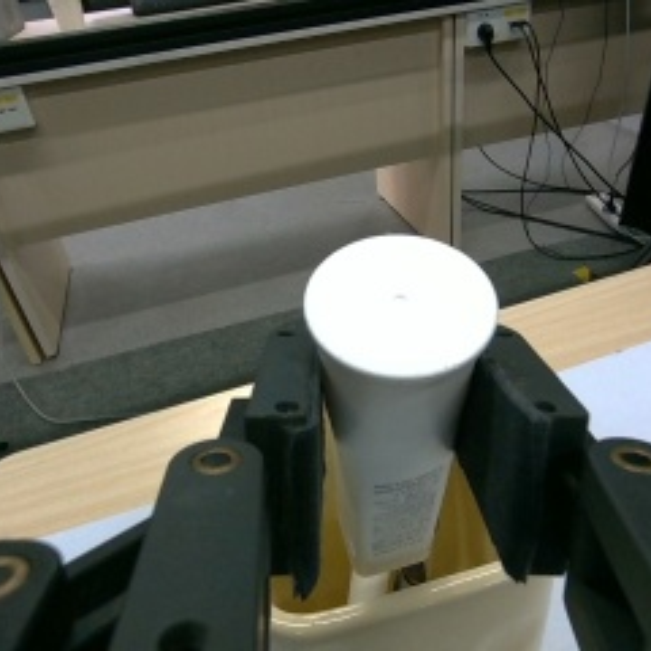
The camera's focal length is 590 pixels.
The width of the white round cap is 29 mm.
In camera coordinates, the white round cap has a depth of 91 mm.
